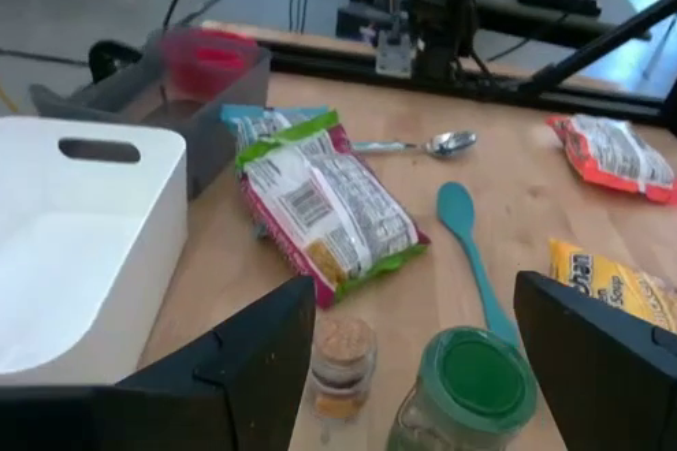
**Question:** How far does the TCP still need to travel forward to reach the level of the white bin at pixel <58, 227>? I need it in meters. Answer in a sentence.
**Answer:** Along where the gripper points, the separation between its tips and the white bin at pixel <58, 227> is 0.214 m.

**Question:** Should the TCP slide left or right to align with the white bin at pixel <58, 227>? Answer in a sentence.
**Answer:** To bring the tool in line with the white bin at pixel <58, 227>, nudge it left.

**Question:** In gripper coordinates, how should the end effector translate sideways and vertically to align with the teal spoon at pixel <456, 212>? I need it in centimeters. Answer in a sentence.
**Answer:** To center the teal spoon at pixel <456, 212> on the tool axis, the gripper moves 6.9 cm to the right and 8.8 cm down.

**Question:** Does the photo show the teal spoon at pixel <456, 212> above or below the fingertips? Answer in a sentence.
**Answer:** In the photo, the teal spoon at pixel <456, 212> is above the fingertips.

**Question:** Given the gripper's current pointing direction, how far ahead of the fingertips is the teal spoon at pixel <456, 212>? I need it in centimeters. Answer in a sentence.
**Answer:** Projected onto the approach axis, the distance from the fingertips to the teal spoon at pixel <456, 212> comes to 29.1 cm.

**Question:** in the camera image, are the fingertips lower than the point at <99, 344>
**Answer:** No.

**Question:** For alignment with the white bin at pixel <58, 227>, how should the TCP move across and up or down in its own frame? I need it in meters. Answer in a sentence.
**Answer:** The in-plane displacement from the gripper axis to the white bin at pixel <58, 227> amounts to 0.250 m to the left and 0.072 m down.

